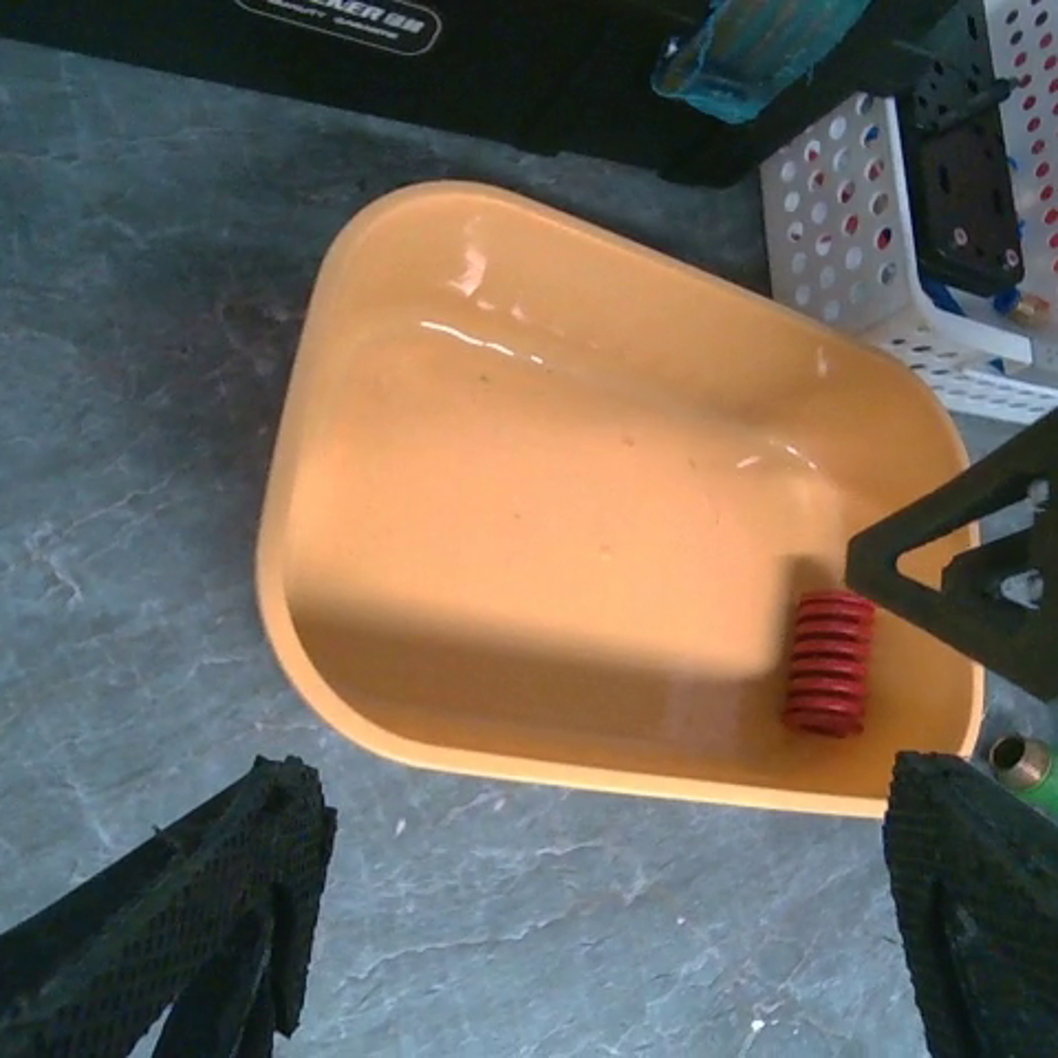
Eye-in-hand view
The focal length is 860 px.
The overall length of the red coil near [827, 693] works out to 5 centimetres.
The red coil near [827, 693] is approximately 3 centimetres in width.
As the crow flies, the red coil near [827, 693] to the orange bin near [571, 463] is 13 centimetres.
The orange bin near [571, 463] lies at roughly 32 centimetres from the camera.
